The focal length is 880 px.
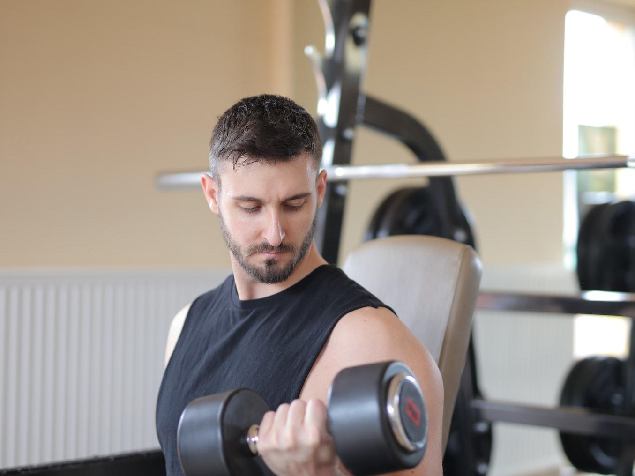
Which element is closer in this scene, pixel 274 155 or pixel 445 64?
pixel 274 155

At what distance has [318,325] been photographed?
1.18 metres

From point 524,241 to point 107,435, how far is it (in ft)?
7.21

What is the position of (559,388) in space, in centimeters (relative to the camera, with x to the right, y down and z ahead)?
(114, 71, 409)

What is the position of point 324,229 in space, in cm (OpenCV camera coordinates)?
(2, -2, 196)

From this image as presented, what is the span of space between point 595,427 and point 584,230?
1089 mm

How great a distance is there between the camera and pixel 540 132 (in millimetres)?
4090

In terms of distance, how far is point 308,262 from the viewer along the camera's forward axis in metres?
1.27

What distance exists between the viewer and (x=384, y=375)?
0.81 meters

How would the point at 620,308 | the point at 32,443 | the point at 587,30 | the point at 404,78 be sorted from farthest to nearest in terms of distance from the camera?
the point at 587,30
the point at 404,78
the point at 32,443
the point at 620,308

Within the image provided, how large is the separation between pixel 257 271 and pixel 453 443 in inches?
50.7

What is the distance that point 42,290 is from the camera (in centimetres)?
250

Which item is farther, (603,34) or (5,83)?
(603,34)

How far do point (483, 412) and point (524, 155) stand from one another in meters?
2.03

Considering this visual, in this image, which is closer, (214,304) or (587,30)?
(214,304)

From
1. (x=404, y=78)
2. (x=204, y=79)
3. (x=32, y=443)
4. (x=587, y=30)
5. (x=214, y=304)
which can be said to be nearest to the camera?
(x=214, y=304)

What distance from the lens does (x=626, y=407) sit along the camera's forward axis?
112 inches

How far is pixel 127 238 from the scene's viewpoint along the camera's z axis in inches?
111

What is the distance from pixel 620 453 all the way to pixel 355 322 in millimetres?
1822

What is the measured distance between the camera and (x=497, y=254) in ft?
12.8

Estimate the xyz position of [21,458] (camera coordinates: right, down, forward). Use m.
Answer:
(-0.81, 0.61, 2.45)

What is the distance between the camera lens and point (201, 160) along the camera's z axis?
3011mm

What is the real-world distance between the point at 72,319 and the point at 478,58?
7.09 feet
